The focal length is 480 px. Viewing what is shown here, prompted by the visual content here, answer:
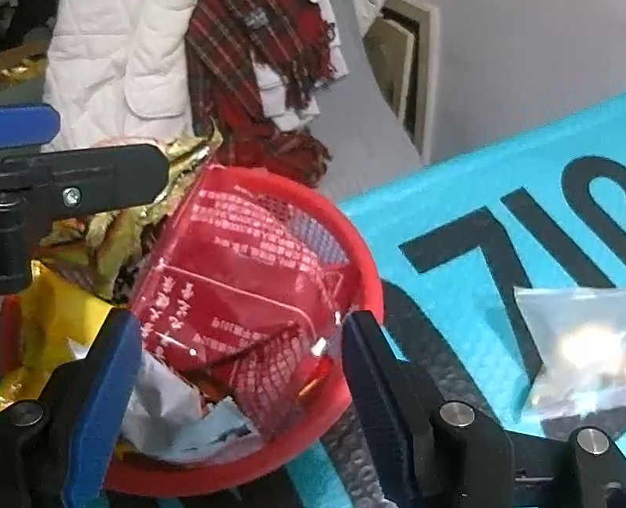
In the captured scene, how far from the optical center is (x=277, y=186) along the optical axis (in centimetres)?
25.4

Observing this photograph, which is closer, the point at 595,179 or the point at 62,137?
the point at 595,179

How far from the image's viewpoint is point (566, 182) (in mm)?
323

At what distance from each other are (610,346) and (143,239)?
0.231 meters

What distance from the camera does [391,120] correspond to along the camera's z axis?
2.685 feet

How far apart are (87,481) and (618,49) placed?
2.238 feet

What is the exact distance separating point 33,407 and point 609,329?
240mm

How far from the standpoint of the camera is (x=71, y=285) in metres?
0.174

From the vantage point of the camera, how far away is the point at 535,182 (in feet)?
1.066

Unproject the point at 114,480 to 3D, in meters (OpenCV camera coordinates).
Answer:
(-0.068, 0.085, 0.151)

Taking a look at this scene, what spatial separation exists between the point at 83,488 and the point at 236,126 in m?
0.718

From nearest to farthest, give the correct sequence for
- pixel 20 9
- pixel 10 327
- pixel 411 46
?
pixel 10 327
pixel 411 46
pixel 20 9

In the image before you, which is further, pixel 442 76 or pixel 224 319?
pixel 442 76

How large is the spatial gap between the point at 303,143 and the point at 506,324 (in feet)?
1.913

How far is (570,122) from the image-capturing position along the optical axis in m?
0.374

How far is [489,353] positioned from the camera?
24.4 cm

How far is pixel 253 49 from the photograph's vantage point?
0.709 meters

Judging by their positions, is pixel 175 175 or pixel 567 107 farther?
pixel 567 107

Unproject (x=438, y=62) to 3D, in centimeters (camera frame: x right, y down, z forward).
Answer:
(25.0, -35.8, 85.3)

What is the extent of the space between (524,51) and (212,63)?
1.606 feet

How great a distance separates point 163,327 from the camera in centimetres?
17.3

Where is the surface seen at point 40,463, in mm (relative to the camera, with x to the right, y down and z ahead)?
(-44, 37, 67)

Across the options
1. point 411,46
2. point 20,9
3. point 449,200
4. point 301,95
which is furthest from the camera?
point 20,9
